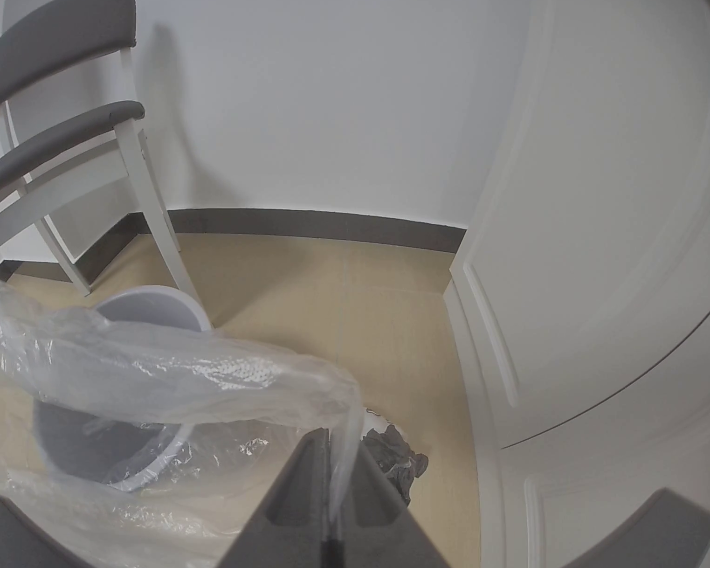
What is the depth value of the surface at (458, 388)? 17.2 inches
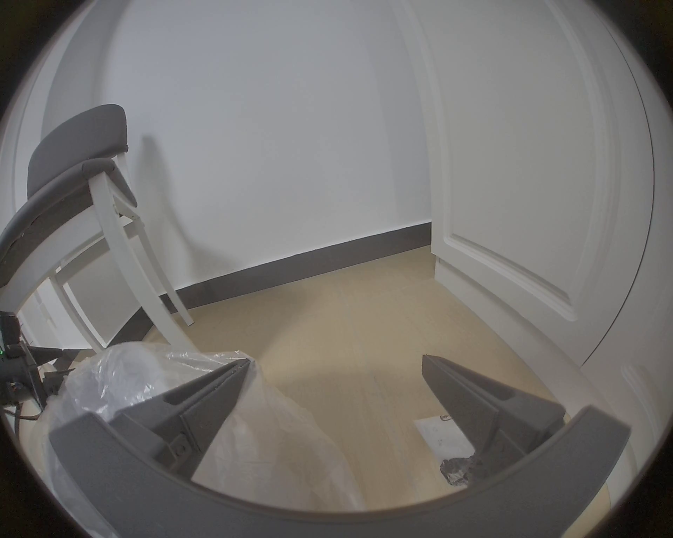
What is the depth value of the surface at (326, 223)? 22.5 inches
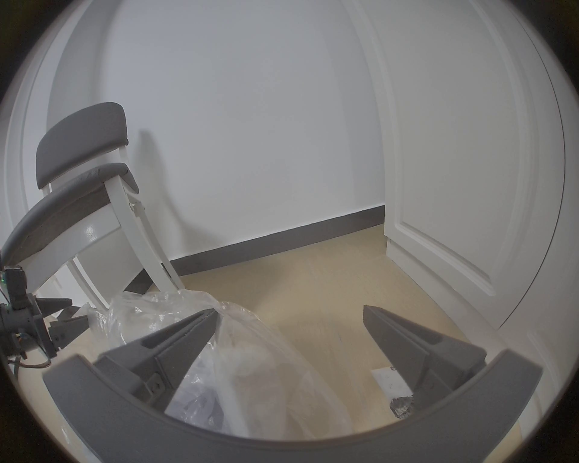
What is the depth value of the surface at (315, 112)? 18.4 inches
